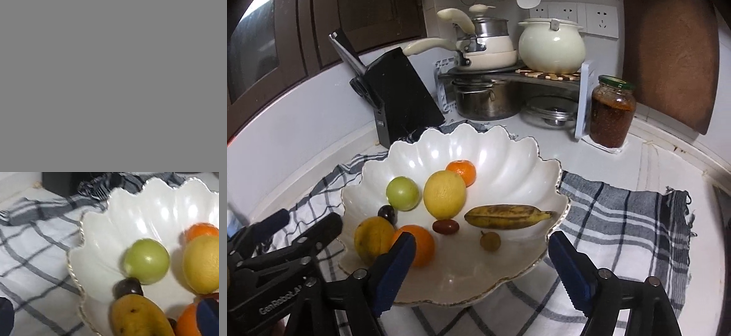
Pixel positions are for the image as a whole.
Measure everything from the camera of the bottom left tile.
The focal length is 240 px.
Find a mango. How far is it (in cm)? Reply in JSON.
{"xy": [144, 331], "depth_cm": 16.0}
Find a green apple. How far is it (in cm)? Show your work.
Location: (146, 260)
Edge pixels: (124, 251), (168, 271)
Size in the image = √((168 − 124)² + (271 − 251)²) = 48 px
Real size ≈ 5.0 cm
Depth = focal length × real size / size in the image = 240 × 5.0 / 48 = 25.0 cm
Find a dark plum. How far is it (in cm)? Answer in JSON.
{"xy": [127, 288], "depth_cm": 22.5}
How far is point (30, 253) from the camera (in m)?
0.31
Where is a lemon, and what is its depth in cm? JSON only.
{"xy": [207, 267], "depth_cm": 21.9}
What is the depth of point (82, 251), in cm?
22.8
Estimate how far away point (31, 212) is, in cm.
34.6
